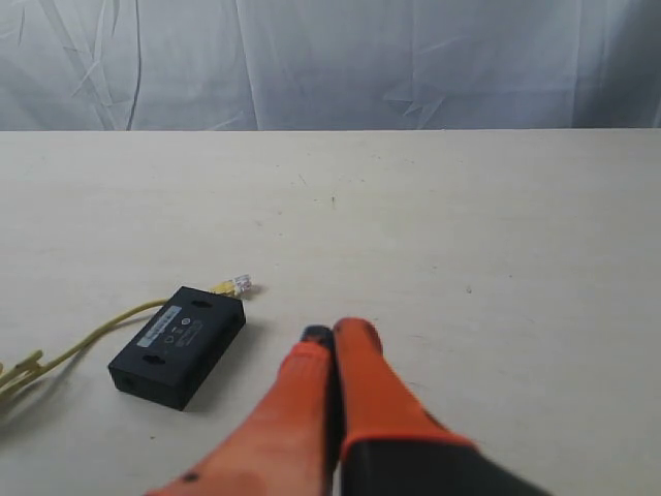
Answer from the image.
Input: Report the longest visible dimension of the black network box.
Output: About 88 millimeters
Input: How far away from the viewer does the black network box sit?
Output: About 346 millimeters
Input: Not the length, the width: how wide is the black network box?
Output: About 59 millimeters
